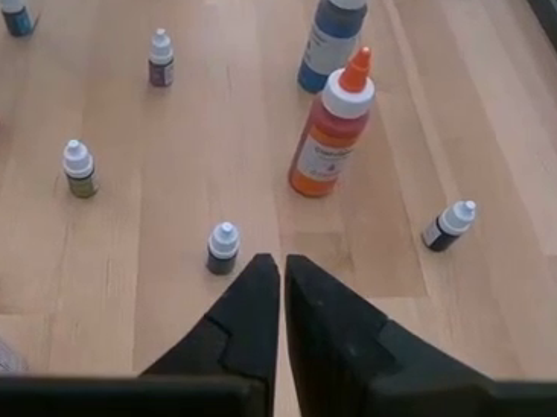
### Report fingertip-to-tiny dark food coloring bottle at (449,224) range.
0.245 metres

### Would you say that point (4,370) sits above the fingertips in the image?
no

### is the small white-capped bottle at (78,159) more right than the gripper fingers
no

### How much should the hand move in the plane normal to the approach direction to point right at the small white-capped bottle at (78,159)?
left: 0.103 metres, then down: 0.026 metres

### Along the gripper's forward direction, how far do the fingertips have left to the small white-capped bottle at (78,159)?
0.200 metres

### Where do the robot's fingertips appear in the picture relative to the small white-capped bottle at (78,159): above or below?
below

